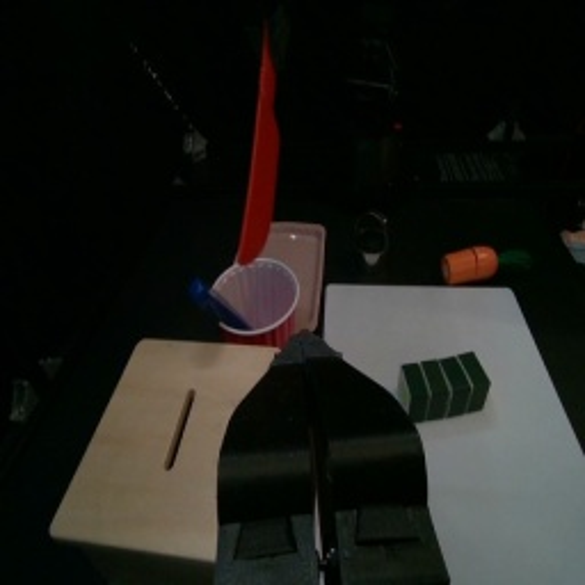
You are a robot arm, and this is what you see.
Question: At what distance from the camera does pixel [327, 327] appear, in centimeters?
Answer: 45.6 centimeters

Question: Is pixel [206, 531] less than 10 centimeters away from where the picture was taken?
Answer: No

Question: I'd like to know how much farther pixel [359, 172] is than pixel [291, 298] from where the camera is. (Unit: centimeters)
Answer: 20.4 centimeters

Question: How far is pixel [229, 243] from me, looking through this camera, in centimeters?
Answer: 61.1 centimeters

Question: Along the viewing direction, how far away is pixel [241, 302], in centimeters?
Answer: 43.9 centimeters

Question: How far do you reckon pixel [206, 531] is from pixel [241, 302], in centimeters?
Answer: 24.2 centimeters

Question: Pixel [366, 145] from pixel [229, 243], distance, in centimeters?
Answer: 26.0 centimeters

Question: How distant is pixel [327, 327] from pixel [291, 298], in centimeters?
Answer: 8.3 centimeters

